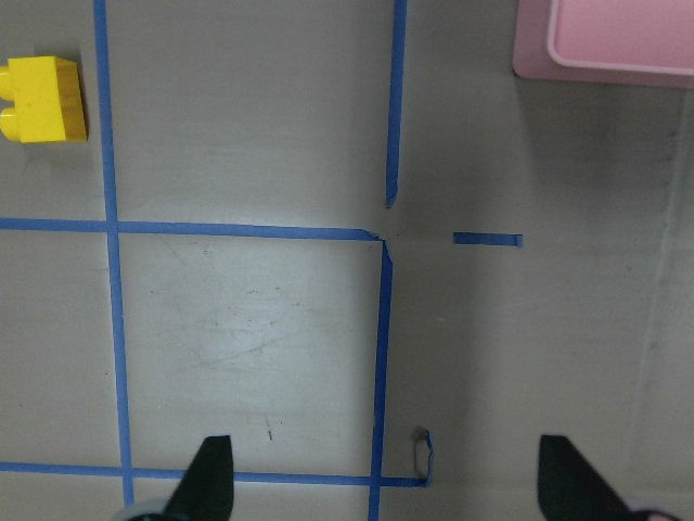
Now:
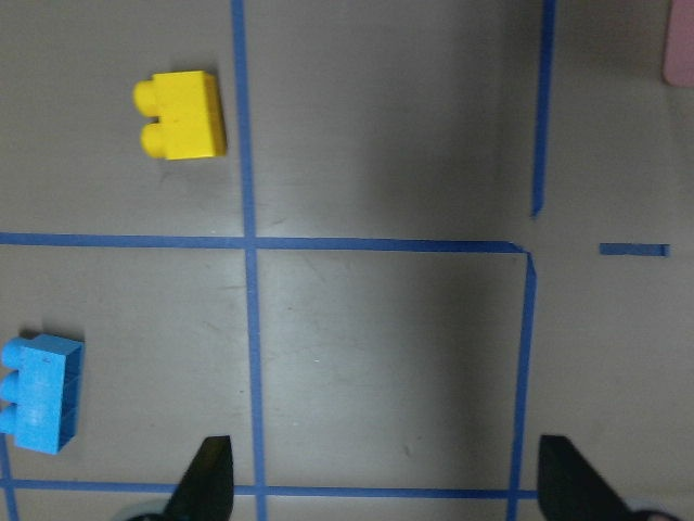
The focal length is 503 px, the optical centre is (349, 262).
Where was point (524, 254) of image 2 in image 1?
[379, 242]
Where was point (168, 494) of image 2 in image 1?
[37, 475]
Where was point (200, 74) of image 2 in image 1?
[52, 59]
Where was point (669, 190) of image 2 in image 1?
[517, 183]
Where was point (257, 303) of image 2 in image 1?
[120, 285]
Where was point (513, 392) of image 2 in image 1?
[374, 379]
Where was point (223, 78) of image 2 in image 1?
[84, 65]
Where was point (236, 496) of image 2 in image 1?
[105, 479]
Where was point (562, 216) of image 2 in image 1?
[414, 206]
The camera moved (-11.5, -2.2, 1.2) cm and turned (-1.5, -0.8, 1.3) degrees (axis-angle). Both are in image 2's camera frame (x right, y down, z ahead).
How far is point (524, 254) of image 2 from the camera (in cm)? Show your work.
Same point in image 1: (379, 242)
Lens distortion: small
Without the rotation = (379, 242) rotated by (1.5, 0.8, -1.3) degrees = (385, 228)
Disparity in x = 385 − 524 = -139 px
Pixels from centre = 385 − 349 = 36 px
Depth = (focal length × move right − pixels from centre × move ahead) / disparity = (503 × (-11.5) − 36 × 1.2) / (-139) = (-5784.5 − 43.2) / (-139) = -5827.7 / (-139) = 41.9 cm
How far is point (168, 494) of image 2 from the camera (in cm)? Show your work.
Same point in image 1: (37, 475)
Lens distortion: small
Without the rotation = (37, 475) rotated by (1.5, 0.8, -1.3) degrees = (55, 465)
Disparity in x = 55 − 168 = -113 px
Pixels from centre = 55 − 349 = -294 px
Depth = (focal length × move right − pixels from centre × move ahead) / disparity = (503 × (-11.5) − (-294) × 1.2) / (-113) = (-5784.5 − (-352.8)) / (-113) = -5431.7 / (-113) = 48.1 cm
